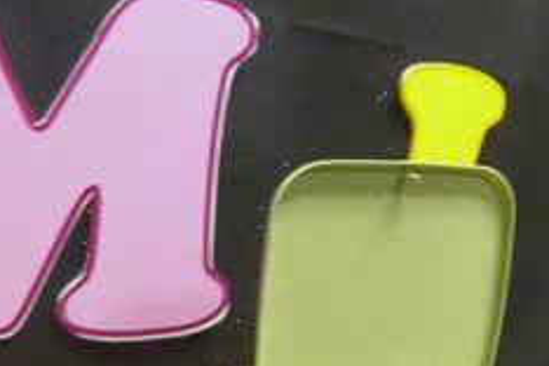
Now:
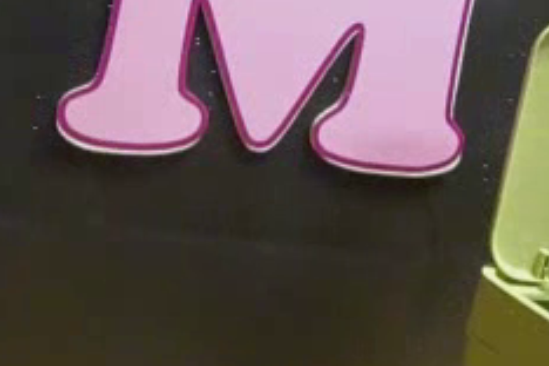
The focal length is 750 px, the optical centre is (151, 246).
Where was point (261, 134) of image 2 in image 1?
[0, 320]
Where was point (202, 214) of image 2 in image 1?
out of view
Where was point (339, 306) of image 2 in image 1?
out of view
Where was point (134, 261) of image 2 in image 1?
out of view
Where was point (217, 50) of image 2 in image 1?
out of view
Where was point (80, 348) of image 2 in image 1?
out of view
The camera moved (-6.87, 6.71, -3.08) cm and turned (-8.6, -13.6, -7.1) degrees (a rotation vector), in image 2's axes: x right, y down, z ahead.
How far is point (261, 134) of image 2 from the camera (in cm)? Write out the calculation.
Same point in image 1: (0, 320)
Lens distortion: too large to triangulate
Depth ≈ 56.5 cm
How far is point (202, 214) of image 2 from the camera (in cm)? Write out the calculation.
Same point in image 1: out of view, so can't triangulate
Depth ≈ 60.0 cm
